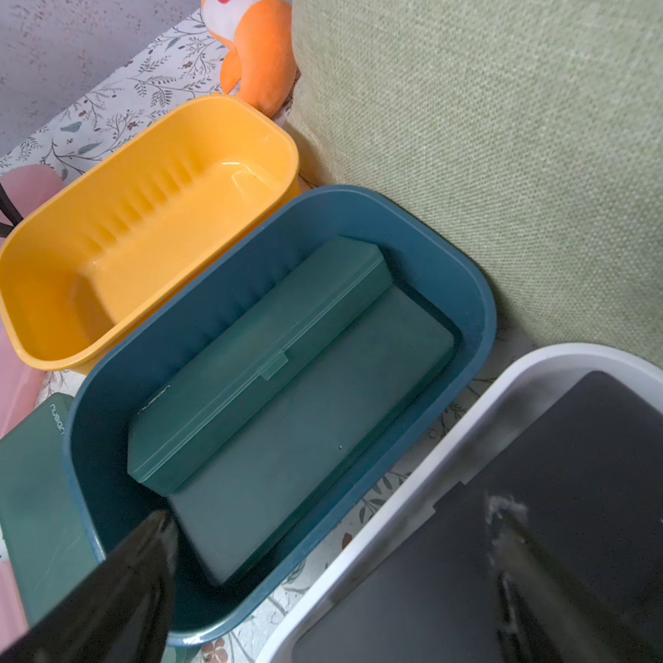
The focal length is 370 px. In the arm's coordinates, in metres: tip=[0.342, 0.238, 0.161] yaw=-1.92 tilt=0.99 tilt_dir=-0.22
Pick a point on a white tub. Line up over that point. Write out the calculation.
White tub: at (378, 533)
Spot straight below the gripper: (366, 541)
Offset right in the picture ≈ 0.005 m
Offset up in the picture ≈ 0.003 m
Picture right, in the arm's axes = (cos(yaw), sin(yaw)) = (cos(-1.92), sin(-1.92)) = (-0.342, -0.940)
Picture up, in the arm's axes = (-sin(yaw), cos(yaw)) = (0.940, -0.342)
Move = offset right * picture right + offset up * picture up = 0.005 * (-0.342, -0.940) + 0.003 * (0.940, -0.342) = (0.001, -0.006) m
New position = tip + move = (0.342, 0.238) + (0.001, -0.006) = (0.343, 0.232) m
Length of the move = sqrt(0.001^2 + (-0.006)^2) = 0.006 m
Lined up already (within 0.02 m)? 0.006 < 0.02, so yes
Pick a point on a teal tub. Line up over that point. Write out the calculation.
Teal tub: at (461, 263)
Spot straight below the gripper: (366, 541)
Offset right in the picture ≈ 0.061 m
Offset up in the picture ≈ 0.132 m
Picture right, in the arm's axes = (cos(yaw), sin(yaw)) = (cos(-1.92), sin(-1.92)) = (-0.342, -0.940)
Picture up, in the arm's axes = (-sin(yaw), cos(yaw)) = (0.940, -0.342)
Move = offset right * picture right + offset up * picture up = 0.061 * (-0.342, -0.940) + 0.132 * (0.940, -0.342) = (0.103, -0.102) m
New position = tip + move = (0.342, 0.238) + (0.103, -0.102) = (0.445, 0.136) m
Length of the move = sqrt(0.103^2 + (-0.102)^2) = 0.145 m
Lined up already (within 0.02 m)? 0.145 >= 0.02, so no
